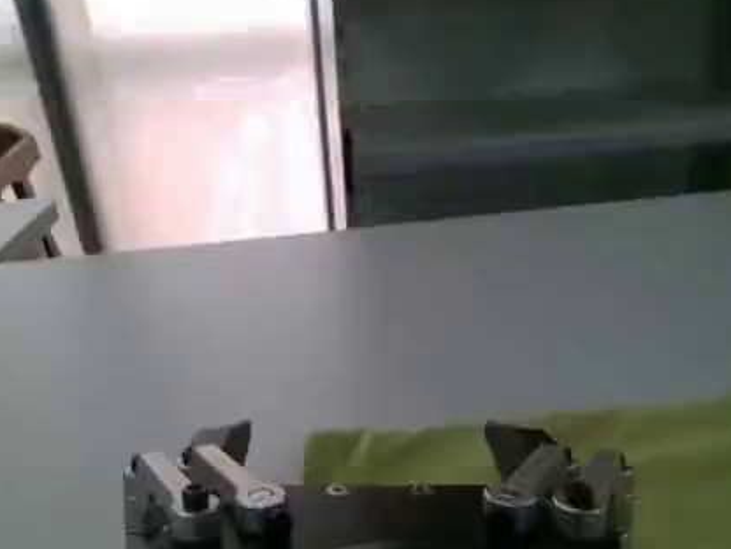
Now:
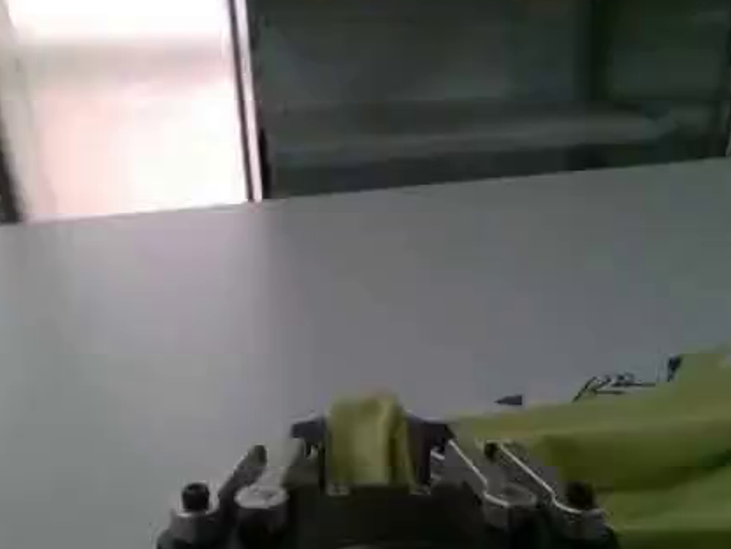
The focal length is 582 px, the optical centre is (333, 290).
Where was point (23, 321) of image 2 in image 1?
[57, 415]
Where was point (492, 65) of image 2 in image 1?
[605, 51]
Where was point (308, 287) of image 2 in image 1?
[433, 375]
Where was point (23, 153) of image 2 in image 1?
[100, 155]
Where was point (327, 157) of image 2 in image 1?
[419, 161]
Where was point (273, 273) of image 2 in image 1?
[381, 348]
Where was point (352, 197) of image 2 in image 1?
[470, 227]
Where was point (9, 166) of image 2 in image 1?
[86, 168]
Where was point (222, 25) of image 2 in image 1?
[302, 15]
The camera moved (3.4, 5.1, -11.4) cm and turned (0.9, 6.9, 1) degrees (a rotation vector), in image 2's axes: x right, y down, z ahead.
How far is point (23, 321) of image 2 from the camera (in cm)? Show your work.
In image 1: (57, 415)
Lens distortion: small
Corrected for the turn = (57, 415) rotated by (-0.9, -6.9, -1) degrees = (-33, 439)
Disparity in y = 439 − 321 = 118 px
Pixels from centre = 439 − 290 = 149 px
Depth = (focal length × move down − pixels from centre × move ahead) / disparity = (582 × 5.1 − 149 × (-11.4)) / 118 = (2968.2 − (-1698.6)) / 118 = 4666.8 / 118 = 39.5 cm
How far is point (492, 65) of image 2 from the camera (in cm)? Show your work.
In image 1: (605, 51)
Lens distortion: small
Corrected for the turn = (605, 51) rotated by (-0.9, -6.9, -1) degrees = (519, 68)
Disparity in x = 519 − 492 = 27 px
Pixels from centre = 519 − 333 = 186 px
Depth = (focal length × move right − pixels from centre × move ahead) / disparity = (582 × 3.4 − 186 × (-11.4)) / 27 = (1978.8 − (-2120.4)) / 27 = 4099.2 / 27 = 151.8 cm
